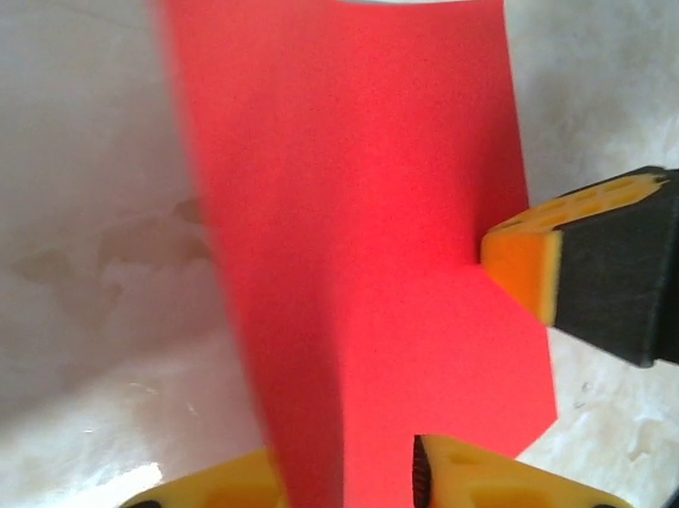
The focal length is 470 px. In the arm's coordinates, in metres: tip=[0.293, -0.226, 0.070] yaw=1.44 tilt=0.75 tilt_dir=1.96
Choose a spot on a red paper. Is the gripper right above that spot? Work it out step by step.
Red paper: pixel (353, 135)
Where the gripper would land: (257, 385)
Offset right in the picture: about 0.033 m
Offset up in the picture: about 0.075 m
Picture right, in the arm's axes = (cos(yaw), sin(yaw)) = (cos(1.44), sin(1.44)) = (0.130, 0.991)
Picture up, in the arm's axes = (-sin(yaw), cos(yaw)) = (-0.991, 0.130)
Move = offset right * picture right + offset up * picture up = 0.033 * (0.130, 0.991) + 0.075 * (-0.991, 0.130) = (-0.070, 0.042) m
Goal = tip + move = (0.293, -0.226) + (-0.070, 0.042) = (0.223, -0.184) m
Distance to move = sqrt((-0.070)^2 + 0.042^2) = 0.082 m
Lined up (within 0.02 m)? 0.082 >= 0.02, so no
